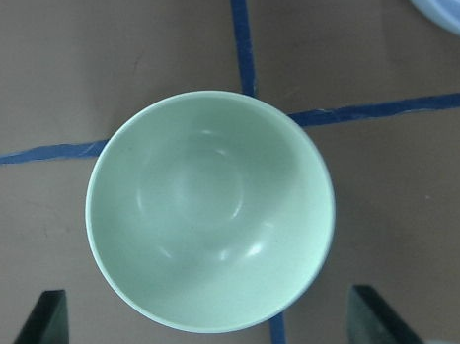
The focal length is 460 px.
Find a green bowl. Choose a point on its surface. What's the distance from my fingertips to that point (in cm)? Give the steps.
Where the fingertips would meet: at (203, 297), depth ≈ 16.0 cm
Green bowl: at (210, 200), depth ≈ 29.6 cm
Forward = object depth - fingertip depth = 29.6 - 16.0 = 13.6 cm
Right of the fingertips ≈ 1.5 cm
Down from the fingertips ≈ -1.4 cm
Straight-line distance = √(forward² + right² + down²) = √(13.6² + 1.5² + (-1.4)²) = 13.8 cm
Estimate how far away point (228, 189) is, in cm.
29.6
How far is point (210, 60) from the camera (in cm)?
29.2
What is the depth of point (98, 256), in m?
0.248
